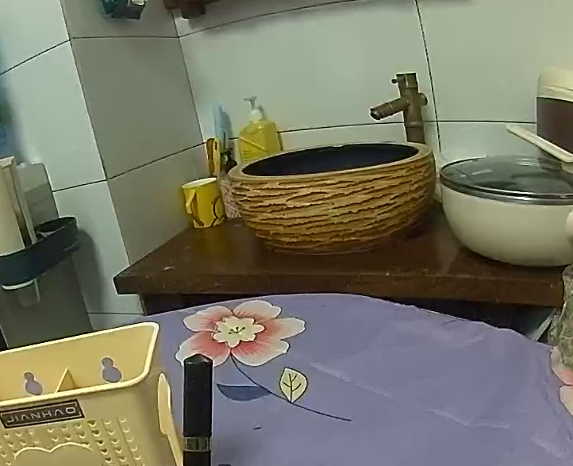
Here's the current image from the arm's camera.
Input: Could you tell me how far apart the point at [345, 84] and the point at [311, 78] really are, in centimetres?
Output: Estimated: 8.2 cm.
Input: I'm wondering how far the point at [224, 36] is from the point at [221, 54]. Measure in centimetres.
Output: Approximately 4.9 cm.
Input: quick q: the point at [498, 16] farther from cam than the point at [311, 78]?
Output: No.
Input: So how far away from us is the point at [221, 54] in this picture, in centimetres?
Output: It's 117.6 cm away.
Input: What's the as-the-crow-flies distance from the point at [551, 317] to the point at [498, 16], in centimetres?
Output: Roughly 67.2 cm.
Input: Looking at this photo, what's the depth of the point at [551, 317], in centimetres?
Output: The point at [551, 317] sits about 65.3 cm away.
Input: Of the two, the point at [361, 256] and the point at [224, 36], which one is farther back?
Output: Probably the point at [224, 36].
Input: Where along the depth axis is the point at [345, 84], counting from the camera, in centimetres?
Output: About 110.6 cm from the camera.
